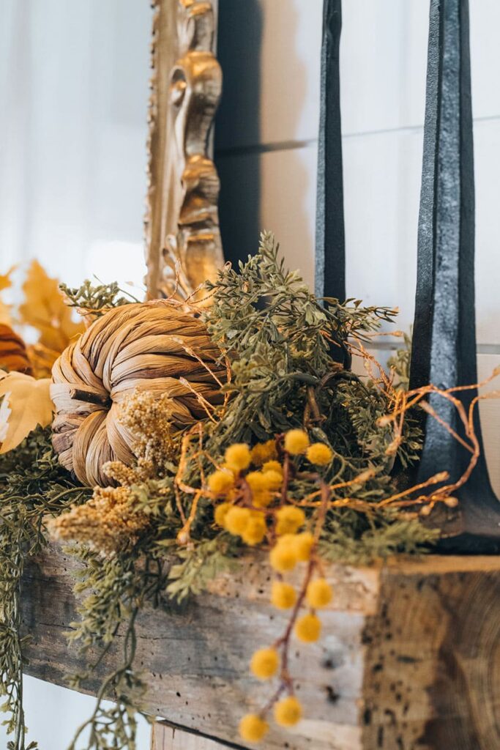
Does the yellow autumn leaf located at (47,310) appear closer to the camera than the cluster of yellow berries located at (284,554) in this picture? no
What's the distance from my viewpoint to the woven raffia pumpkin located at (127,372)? 68.6 centimeters
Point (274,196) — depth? 94.0 centimeters
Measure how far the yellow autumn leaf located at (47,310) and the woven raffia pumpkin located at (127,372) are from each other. 24.1 centimeters
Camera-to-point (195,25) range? 90.9 centimeters
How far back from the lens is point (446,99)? 64.3 centimeters
